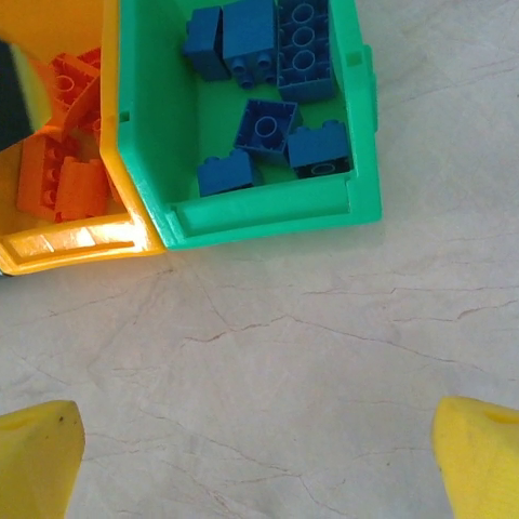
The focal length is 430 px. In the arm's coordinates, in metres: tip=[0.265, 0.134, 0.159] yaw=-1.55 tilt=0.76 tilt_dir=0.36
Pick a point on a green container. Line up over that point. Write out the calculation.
Green container: at (178, 118)
Going straight down, the gripper lands at: (338, 388)
Offset right in the picture ≈ -0.081 m
Offset up in the picture ≈ 0.159 m
Picture right, in the arm's axes = (cos(yaw), sin(yaw)) = (cos(-1.55), sin(-1.55)) = (0.021, -1.000)
Picture up, in the arm's axes = (-sin(yaw), cos(yaw)) = (1.000, 0.021)
Move = offset right × picture right + offset up × picture up = -0.081 × (0.021, -1.000) + 0.159 × (1.000, 0.021) = (0.157, 0.084) m
Goal = tip + move = (0.265, 0.134) + (0.157, 0.084) = (0.422, 0.218) m
Distance to move = √(0.157² + 0.084²) = 0.178 m
Lined up already (within 0.02 m)? 0.178 ≥ 0.02, so no
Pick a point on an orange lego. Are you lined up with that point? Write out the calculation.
Orange lego: at (82, 194)
Going straight down, the gripper lands at: (338, 388)
Offset right in the picture ≈ -0.152 m
Offset up in the picture ≈ 0.121 m
Picture right, in the arm's axes = (cos(yaw), sin(yaw)) = (cos(-1.55), sin(-1.55)) = (0.021, -1.000)
Picture up, in the arm's axes = (-sin(yaw), cos(yaw)) = (1.000, 0.021)
Move = offset right × picture right + offset up × picture up = -0.152 × (0.021, -1.000) + 0.121 × (1.000, 0.021) = (0.118, 0.155) m
Goal = tip + move = (0.265, 0.134) + (0.118, 0.155) = (0.383, 0.289) m
Distance to move = √(0.118² + 0.155²) = 0.195 m
Lined up (within 0.02 m)? 0.195 ≥ 0.02, so no
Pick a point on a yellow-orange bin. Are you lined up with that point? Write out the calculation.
Yellow-orange bin: at (22, 243)
Going straight down, the gripper lands at: (338, 388)
Offset right in the picture ≈ -0.184 m
Offset up in the picture ≈ 0.088 m
Picture right, in the arm's axes = (cos(yaw), sin(yaw)) = (cos(-1.55), sin(-1.55)) = (0.021, -1.000)
Picture up, in the arm's axes = (-sin(yaw), cos(yaw)) = (1.000, 0.021)
Move = offset right × picture right + offset up × picture up = -0.184 × (0.021, -1.000) + 0.088 × (1.000, 0.021) = (0.084, 0.186) m
Goal = tip + move = (0.265, 0.134) + (0.084, 0.186) = (0.349, 0.320) m
Distance to move = √(0.084² + 0.186²) = 0.204 m
Lined up (within 0.02 m)? 0.204 ≥ 0.02, so no
